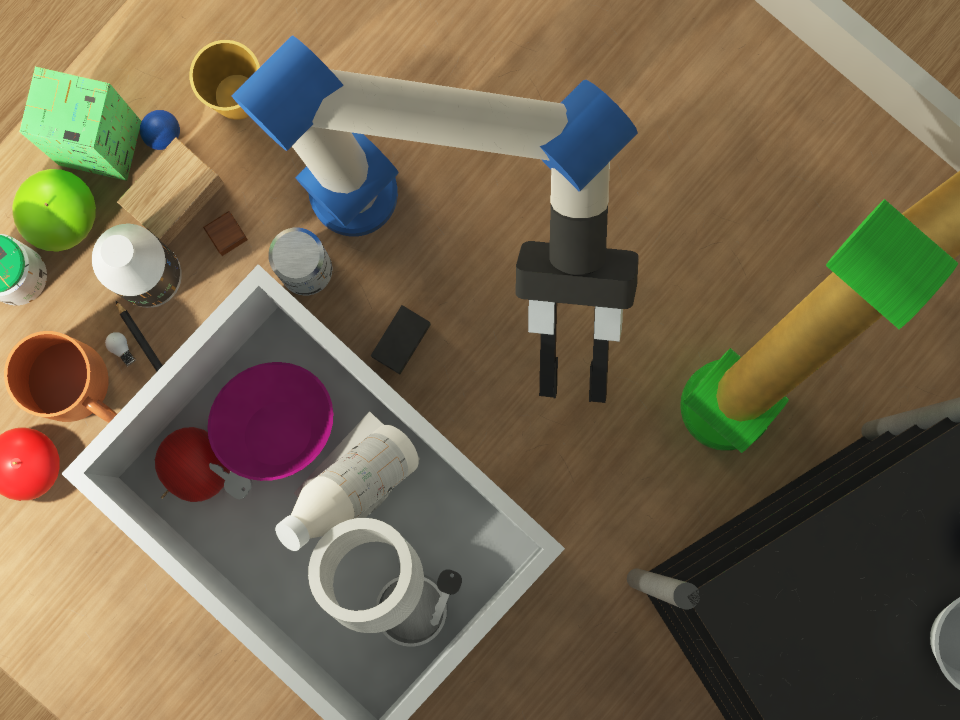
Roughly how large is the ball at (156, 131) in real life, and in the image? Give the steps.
True size ≈ 4.0 cm
Edges: (144, 142), (174, 116)
Apparent size = √((174 - 144)² + (142 - 116)²) = 40 px
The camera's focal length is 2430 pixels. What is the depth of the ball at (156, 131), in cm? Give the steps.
Distance from the camera = focal length × true size / apparent size = 2430 × 4.0 / 40 = 243.0 cm
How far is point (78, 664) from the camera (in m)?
2.408
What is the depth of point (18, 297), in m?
2.371
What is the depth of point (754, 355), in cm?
216.1
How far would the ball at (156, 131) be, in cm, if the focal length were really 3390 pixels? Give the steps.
Distance from the camera = focal length × true size / apparent size = 3390 × 4.0 / 40 = 339.0 cm
